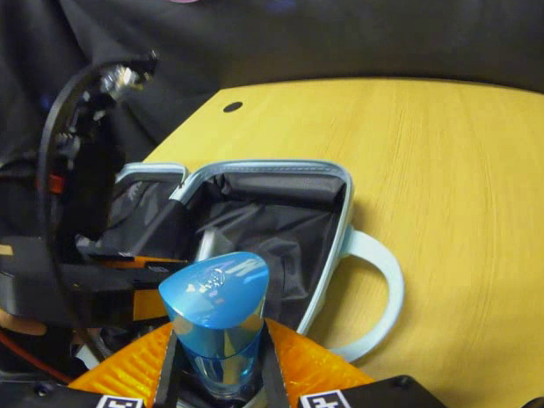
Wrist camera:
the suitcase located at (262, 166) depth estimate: 0.377m
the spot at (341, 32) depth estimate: 0.517m
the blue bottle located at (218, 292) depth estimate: 0.095m
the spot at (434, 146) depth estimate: 0.403m
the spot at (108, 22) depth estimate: 0.592m
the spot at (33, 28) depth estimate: 0.480m
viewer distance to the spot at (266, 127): 0.587m
